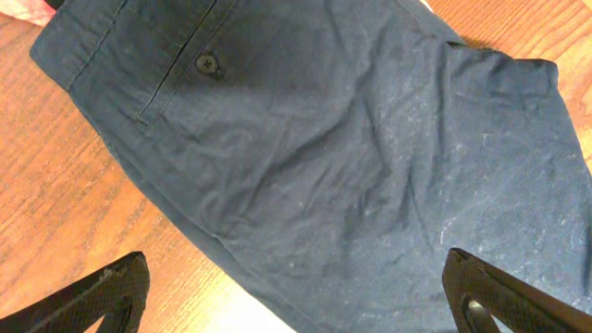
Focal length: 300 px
Operator: Would you say the cloth seen at [342, 144] is left or right of the gripper?
Robot: right
Operator: How far ahead of the fingertips, along the gripper's axis, is the cloth seen at [342, 144] (millimeters)? Digits only.
Robot: 161
Operator: Please say if the dark button is on the left or right of the tool.
Robot: left
Operator: Say the depth of the dark button. Report lengths in millimeters. Digits only.
Robot: 236
Operator: Does the hand have to go higher or lower in its camera image to point at the dark button?
Robot: up
